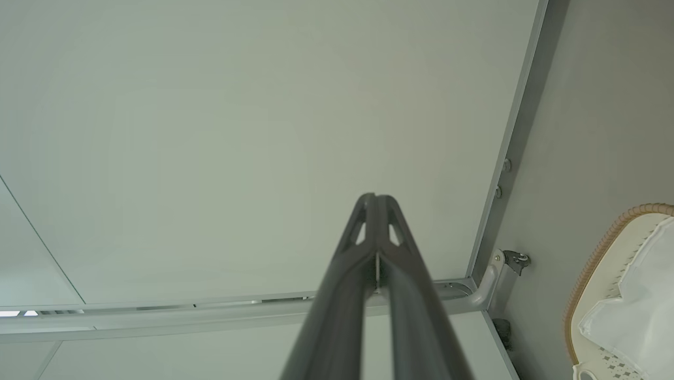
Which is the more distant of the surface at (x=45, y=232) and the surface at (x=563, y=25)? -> The surface at (x=45, y=232), by depth.
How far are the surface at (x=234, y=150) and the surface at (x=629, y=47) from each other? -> I get 76.9 centimetres.
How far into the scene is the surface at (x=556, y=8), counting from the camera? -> The surface at (x=556, y=8) sits about 60.6 centimetres away.
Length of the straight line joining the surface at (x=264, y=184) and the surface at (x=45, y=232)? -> Estimated: 56.1 centimetres.
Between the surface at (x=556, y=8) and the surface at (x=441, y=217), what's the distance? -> Around 55.0 centimetres, point to point.
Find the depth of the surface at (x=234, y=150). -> Around 73.7 centimetres.
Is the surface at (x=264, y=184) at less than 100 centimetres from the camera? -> Yep
